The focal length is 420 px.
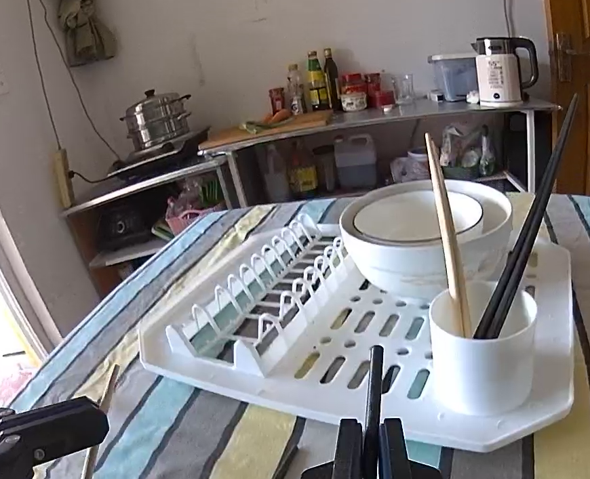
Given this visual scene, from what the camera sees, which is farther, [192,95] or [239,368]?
[192,95]

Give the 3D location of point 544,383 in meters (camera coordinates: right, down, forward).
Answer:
(0.162, 0.089, 0.224)

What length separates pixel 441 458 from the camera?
21.4 cm

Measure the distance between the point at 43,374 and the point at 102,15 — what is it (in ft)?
6.04

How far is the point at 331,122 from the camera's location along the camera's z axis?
4.412ft

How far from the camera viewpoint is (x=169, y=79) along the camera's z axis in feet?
5.72

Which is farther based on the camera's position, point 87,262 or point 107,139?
point 107,139

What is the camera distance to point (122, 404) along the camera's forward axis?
339 millimetres

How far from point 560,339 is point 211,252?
47.3cm

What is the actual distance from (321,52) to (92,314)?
1.44 meters

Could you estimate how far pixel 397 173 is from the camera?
1.63 meters

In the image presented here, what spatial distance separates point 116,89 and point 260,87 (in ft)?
2.28

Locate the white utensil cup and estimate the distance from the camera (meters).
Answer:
[481, 347], 0.203 meters

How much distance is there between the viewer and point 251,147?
1590mm

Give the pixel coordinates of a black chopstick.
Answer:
[371,389]

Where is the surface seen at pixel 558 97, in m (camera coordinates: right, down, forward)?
(0.877, -0.552, 1.202)

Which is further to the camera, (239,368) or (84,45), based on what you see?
(84,45)

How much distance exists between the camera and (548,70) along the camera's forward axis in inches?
50.95

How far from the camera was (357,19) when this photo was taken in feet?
5.05
